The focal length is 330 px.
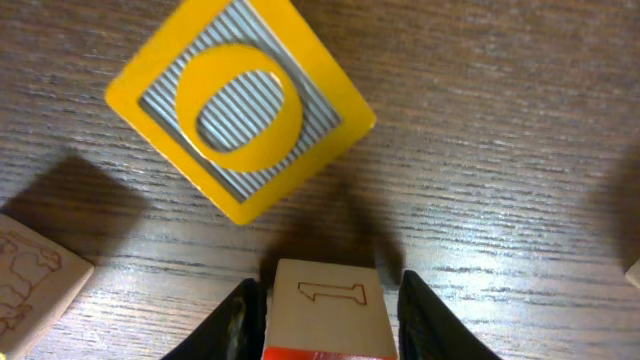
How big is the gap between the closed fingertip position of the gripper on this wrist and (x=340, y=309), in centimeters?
1.6

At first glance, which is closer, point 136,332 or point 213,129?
point 213,129

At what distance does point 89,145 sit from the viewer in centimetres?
8.3

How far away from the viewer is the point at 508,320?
0.107 meters

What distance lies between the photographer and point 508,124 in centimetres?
8.1

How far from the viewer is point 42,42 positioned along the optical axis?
0.073 meters

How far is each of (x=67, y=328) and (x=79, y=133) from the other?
2.82 inches

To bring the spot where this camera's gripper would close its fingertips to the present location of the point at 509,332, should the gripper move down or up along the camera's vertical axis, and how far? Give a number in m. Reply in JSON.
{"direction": "down", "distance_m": 0.018}

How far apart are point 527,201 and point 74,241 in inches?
5.14

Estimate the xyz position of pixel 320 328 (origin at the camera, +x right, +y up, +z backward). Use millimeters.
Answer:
(0, -34, -75)

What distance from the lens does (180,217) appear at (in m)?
0.091

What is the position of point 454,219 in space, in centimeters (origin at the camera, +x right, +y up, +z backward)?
(3.8, -1.1, -9.2)

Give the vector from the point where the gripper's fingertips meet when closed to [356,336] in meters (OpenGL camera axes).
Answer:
(0.009, -0.002, 0.021)

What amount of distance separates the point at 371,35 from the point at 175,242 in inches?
3.04

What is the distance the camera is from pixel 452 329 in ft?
0.211

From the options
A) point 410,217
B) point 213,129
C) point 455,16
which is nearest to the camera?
point 213,129

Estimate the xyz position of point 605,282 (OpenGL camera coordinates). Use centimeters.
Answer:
(9.0, -3.2, -10.1)

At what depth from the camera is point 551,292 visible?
103mm

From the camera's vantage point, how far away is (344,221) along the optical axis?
0.092 metres

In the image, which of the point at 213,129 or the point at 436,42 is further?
the point at 436,42

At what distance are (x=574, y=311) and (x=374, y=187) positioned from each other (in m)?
0.083

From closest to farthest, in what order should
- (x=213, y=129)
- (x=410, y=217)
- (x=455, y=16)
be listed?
(x=213, y=129), (x=455, y=16), (x=410, y=217)

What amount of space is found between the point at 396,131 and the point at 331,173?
2.0cm

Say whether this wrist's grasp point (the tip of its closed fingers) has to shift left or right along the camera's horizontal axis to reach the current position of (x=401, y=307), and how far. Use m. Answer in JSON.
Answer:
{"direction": "right", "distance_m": 0.020}

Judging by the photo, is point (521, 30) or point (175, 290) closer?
point (521, 30)

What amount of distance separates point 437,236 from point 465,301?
0.091 feet

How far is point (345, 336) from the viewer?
74 millimetres
